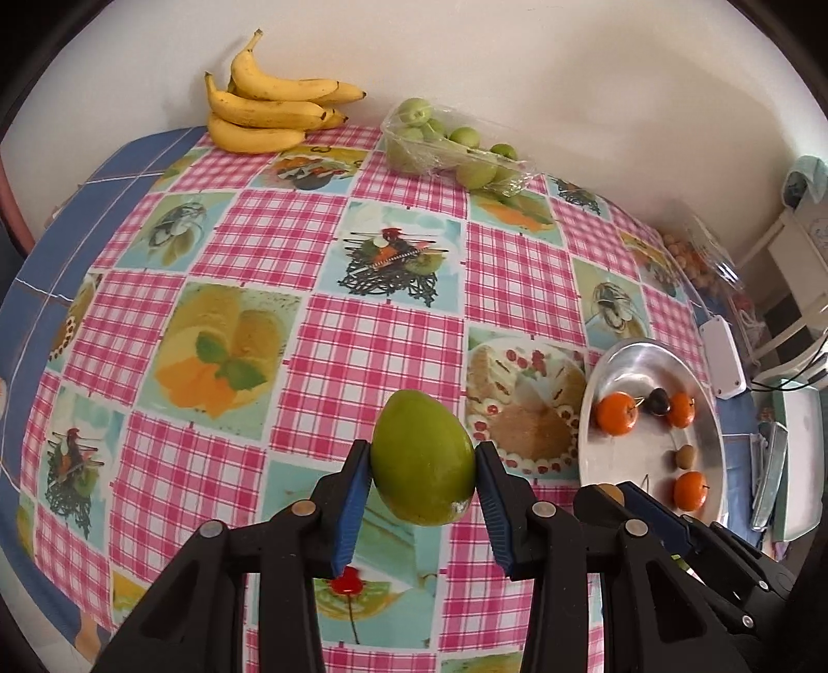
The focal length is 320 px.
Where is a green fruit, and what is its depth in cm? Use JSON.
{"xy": [420, 447], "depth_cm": 10.0}
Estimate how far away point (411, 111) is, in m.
0.29
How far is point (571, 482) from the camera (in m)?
0.21
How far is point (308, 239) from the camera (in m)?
0.25
